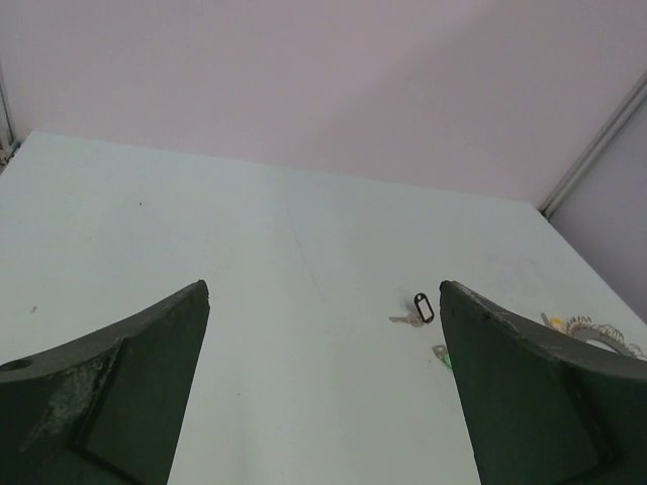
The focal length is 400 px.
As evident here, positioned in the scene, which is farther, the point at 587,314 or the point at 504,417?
the point at 587,314

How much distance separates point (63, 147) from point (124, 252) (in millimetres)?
262

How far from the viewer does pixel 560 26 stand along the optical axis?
71.4 centimetres

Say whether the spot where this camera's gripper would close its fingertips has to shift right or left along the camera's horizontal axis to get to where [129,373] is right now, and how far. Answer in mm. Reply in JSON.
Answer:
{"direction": "left", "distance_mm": 44}

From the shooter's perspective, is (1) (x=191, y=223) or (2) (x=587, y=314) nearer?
(1) (x=191, y=223)

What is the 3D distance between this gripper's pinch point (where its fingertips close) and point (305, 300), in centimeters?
40.1

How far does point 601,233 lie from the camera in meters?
0.920

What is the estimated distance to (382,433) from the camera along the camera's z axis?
1.422ft

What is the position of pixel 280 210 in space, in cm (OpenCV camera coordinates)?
(-8.0, -6.0, 68.0)

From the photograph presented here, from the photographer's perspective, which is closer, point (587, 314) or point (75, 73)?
point (75, 73)

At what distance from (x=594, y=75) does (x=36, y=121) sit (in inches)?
41.00

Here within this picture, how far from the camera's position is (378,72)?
2.296 ft

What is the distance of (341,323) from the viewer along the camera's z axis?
1.748 feet

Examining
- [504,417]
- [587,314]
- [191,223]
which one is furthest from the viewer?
[587,314]

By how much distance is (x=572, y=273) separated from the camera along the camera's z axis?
2.690 feet

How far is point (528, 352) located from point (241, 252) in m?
0.521

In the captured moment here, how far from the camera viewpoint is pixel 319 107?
72.1 centimetres

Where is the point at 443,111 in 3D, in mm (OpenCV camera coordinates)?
(231, -266, 782)

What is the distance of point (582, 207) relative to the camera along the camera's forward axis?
38.04 inches

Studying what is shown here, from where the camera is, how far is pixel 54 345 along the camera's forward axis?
0.397 metres

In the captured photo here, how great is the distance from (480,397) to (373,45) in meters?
0.674

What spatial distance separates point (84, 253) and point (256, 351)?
0.251 meters

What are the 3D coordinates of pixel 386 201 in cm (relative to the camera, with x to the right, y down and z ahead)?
(12.2, -9.0, 80.9)

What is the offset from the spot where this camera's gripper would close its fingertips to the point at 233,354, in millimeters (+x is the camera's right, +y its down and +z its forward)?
(-106, 107, 302)

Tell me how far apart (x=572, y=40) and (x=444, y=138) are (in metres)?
0.286

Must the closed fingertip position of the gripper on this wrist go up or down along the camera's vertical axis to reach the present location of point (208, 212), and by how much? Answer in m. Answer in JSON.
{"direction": "up", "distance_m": 0.069}

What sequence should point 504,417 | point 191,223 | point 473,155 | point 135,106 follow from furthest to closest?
point 473,155 → point 135,106 → point 191,223 → point 504,417
